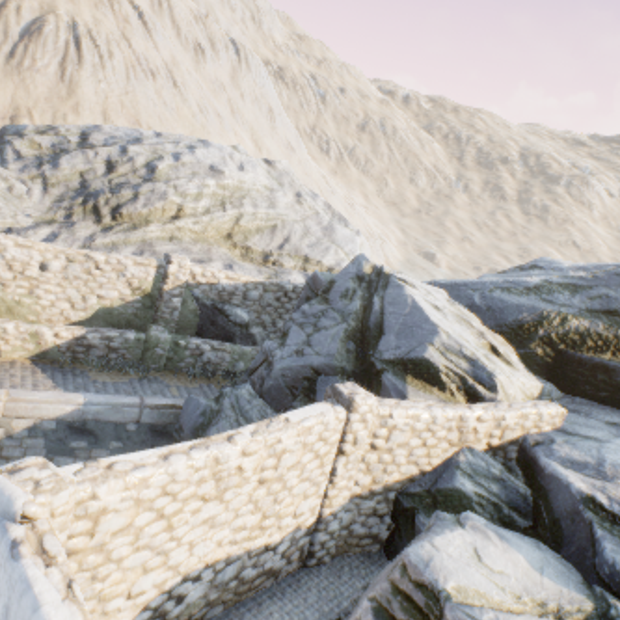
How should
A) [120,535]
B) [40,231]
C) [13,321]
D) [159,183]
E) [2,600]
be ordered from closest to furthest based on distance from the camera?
[2,600], [120,535], [13,321], [40,231], [159,183]

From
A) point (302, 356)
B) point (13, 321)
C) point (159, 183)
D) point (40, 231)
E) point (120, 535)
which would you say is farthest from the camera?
point (159, 183)

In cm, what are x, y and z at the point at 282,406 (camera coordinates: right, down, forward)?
(-71, 219, 1437)

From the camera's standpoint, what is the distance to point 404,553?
826 cm

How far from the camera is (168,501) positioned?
7552 mm

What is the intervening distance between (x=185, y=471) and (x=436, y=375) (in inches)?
295

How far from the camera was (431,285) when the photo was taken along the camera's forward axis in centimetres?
1755

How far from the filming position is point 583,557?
10254mm

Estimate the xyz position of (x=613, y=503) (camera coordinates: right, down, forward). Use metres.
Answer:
(4.83, 3.02, 10.26)

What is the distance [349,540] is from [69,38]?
5146 cm

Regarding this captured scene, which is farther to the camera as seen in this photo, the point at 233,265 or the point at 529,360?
the point at 233,265

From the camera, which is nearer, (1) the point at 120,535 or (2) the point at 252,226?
(1) the point at 120,535

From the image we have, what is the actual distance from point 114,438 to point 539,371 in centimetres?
1144

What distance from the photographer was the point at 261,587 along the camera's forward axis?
403 inches

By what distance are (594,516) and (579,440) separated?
133 inches

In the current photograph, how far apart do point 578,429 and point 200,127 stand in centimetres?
5401

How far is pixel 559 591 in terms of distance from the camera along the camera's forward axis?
9005 mm

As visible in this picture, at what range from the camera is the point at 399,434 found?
1142 centimetres

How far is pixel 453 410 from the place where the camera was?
12179 mm

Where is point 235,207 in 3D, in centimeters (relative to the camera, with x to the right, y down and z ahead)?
(-321, -445, 2469)

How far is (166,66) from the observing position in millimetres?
61503

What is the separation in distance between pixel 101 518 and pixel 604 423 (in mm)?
12214

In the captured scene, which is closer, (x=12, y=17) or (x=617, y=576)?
(x=617, y=576)
